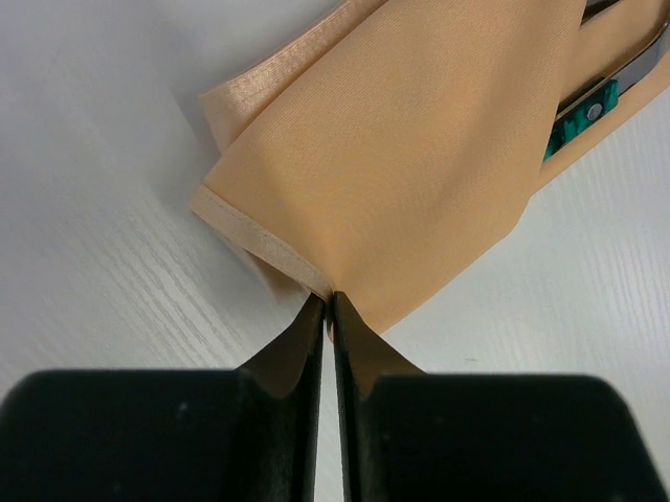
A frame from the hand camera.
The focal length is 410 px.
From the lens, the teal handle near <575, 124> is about 6 in away.
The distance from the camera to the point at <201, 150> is 6 in.
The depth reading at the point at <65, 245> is 6 in.
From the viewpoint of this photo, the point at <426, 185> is 6 in away.
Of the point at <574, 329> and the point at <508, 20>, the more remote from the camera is the point at <574, 329>.
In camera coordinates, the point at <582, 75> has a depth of 6 in.
